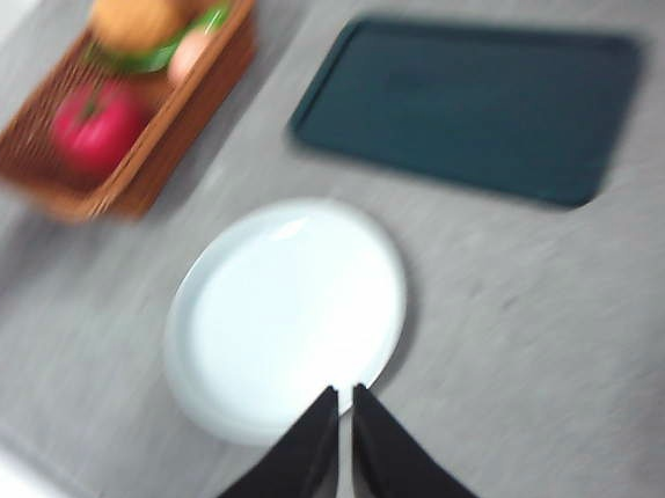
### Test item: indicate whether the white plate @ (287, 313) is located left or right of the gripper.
Left.

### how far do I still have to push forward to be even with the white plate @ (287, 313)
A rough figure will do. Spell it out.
Twenty-six centimetres.

